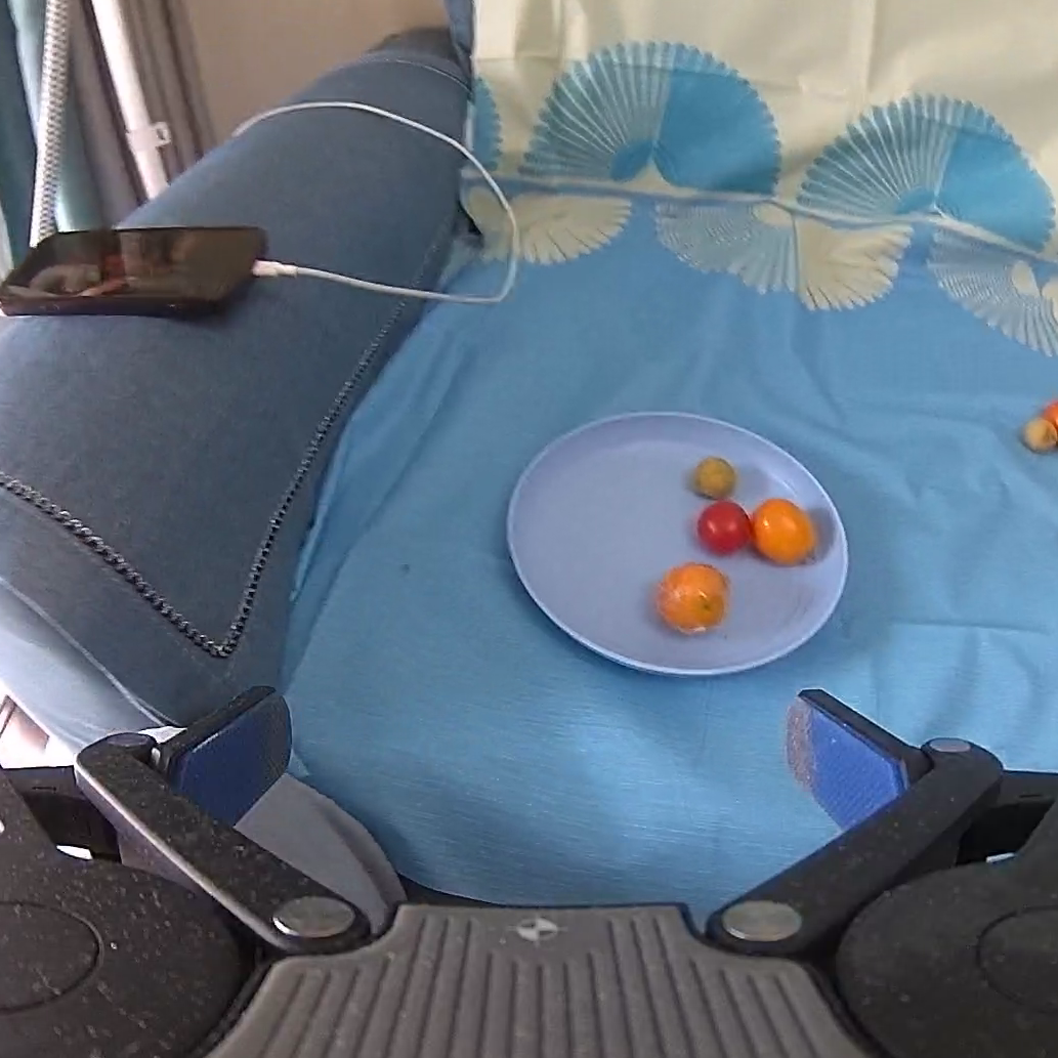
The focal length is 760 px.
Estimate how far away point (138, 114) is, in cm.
70.5
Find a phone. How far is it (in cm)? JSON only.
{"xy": [89, 272], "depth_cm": 36.5}
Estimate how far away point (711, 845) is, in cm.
33.0
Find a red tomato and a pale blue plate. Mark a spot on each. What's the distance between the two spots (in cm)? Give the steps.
Red tomato: pixel (720, 526), depth ≈ 43.6 cm
Pale blue plate: pixel (601, 513), depth ≈ 46.3 cm
Gap in the image plane ≈ 6.8 cm
Depth gap = 46.3 − 43.6 = 2.7 cm
Total distance = √(gap in the image plane² + depth gap²) = √(6.8² + 2.7²) = 7.3 cm
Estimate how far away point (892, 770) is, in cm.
9.5
